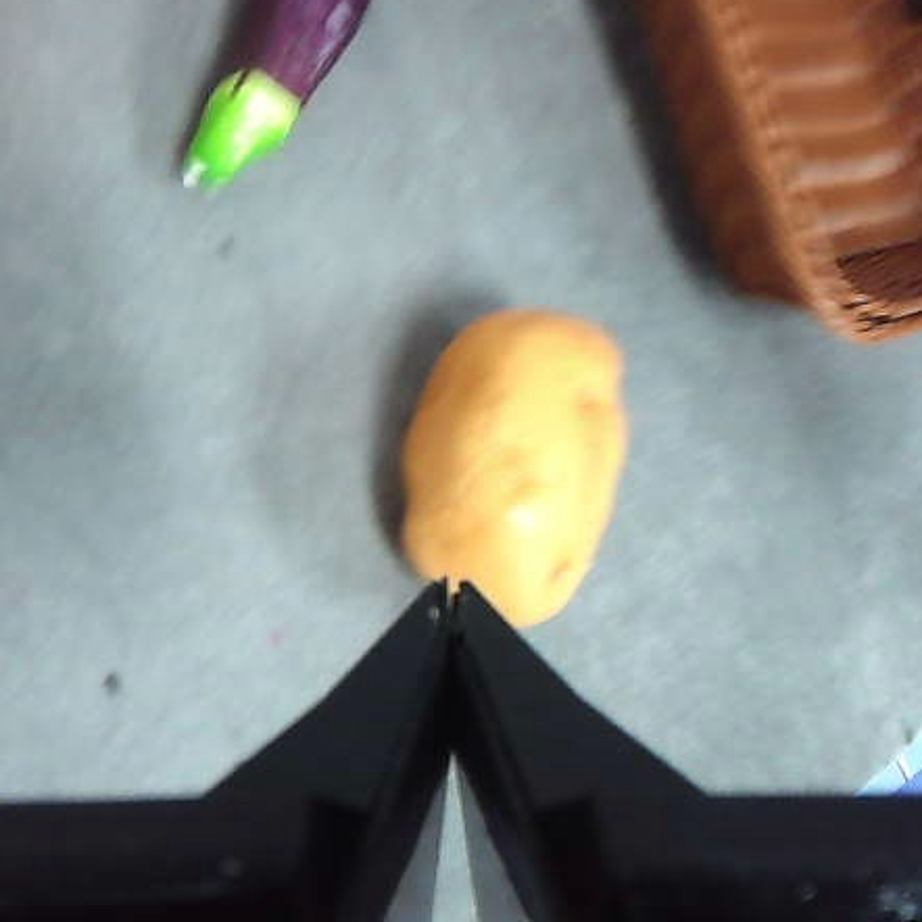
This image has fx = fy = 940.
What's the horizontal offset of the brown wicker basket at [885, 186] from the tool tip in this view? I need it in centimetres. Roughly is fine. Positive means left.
-20
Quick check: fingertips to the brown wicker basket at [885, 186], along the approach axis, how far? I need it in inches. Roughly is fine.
13
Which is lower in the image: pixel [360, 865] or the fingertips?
pixel [360, 865]
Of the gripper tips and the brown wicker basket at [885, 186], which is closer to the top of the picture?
the brown wicker basket at [885, 186]
